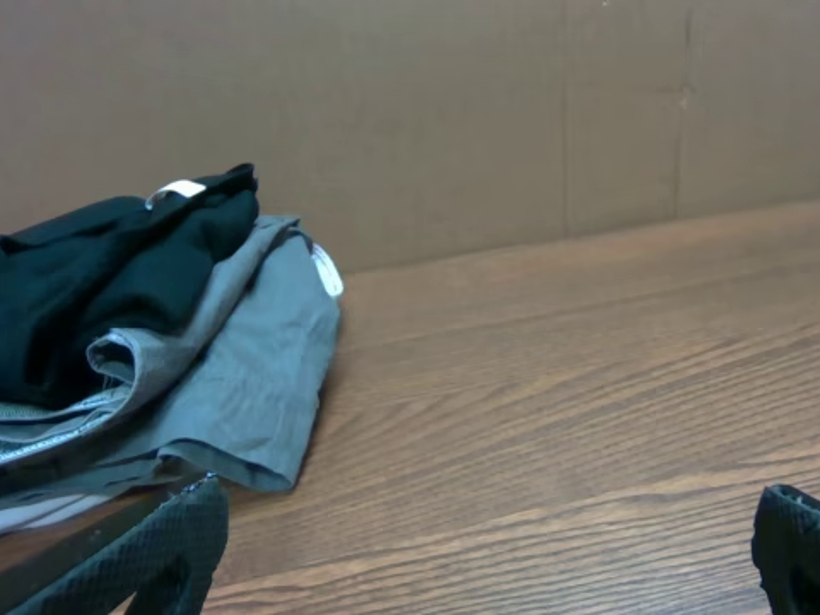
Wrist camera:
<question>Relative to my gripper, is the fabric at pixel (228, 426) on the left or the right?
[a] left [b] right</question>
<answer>[a] left</answer>
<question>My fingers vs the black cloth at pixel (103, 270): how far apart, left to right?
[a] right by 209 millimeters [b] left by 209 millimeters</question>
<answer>[b] left by 209 millimeters</answer>
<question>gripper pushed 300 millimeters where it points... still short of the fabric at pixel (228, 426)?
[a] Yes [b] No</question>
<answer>[b] No</answer>
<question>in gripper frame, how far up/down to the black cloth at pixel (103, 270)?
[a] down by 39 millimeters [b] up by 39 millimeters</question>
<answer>[a] down by 39 millimeters</answer>
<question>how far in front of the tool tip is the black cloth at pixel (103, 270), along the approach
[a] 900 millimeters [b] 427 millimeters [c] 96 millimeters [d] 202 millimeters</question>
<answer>[d] 202 millimeters</answer>
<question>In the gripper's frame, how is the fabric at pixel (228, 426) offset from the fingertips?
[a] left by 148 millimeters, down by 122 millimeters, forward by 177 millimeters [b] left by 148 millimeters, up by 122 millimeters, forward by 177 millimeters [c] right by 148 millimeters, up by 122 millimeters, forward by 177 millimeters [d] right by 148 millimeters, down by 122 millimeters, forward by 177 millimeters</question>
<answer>[a] left by 148 millimeters, down by 122 millimeters, forward by 177 millimeters</answer>
